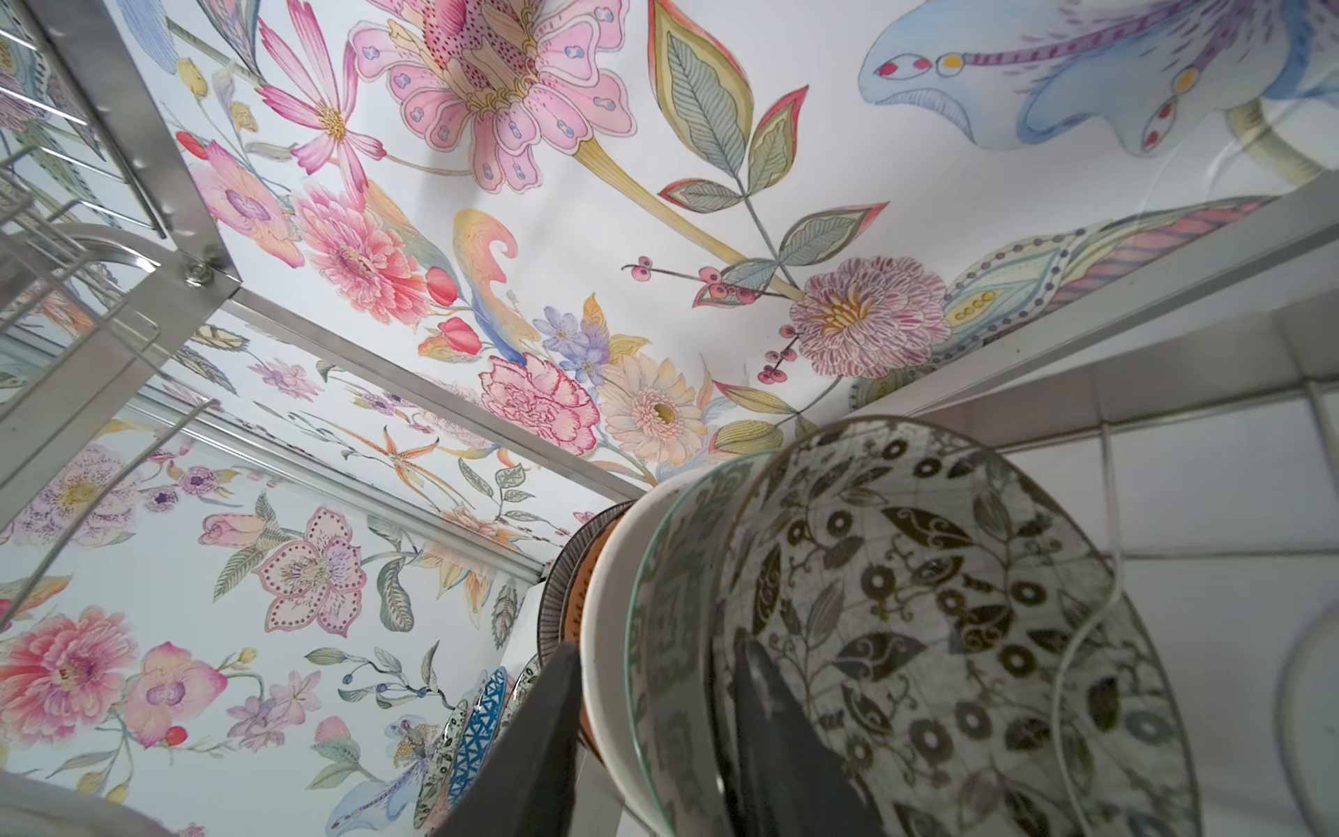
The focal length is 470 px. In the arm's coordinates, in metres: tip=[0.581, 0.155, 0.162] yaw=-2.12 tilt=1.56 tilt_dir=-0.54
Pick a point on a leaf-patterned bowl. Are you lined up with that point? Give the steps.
Leaf-patterned bowl: at (942, 616)
Where the gripper would land if it went straight down: (975, 816)
Gap right in the picture: about 0.024 m, ignoring height (the point only appears left of the landing spot because of the viewpoint)
Gap up in the picture: about 0.038 m
Picture right, in the arm's axes = (cos(yaw), sin(yaw)) = (cos(-2.12), sin(-2.12)) = (-0.522, -0.853)
Picture up, in the arm's axes = (-sin(yaw), cos(yaw)) = (0.853, -0.522)
Move = gap right * picture right + gap up * picture up = 0.024 * (-0.522, -0.853) + 0.038 * (0.853, -0.522) = (0.020, -0.040) m
New position = tip + move = (0.581, 0.155) + (0.020, -0.040) = (0.601, 0.115) m
Length of the move = sqrt(0.020^2 + (-0.040)^2) = 0.045 m
Lined up (within 0.02 m)? 0.045 >= 0.02, so no
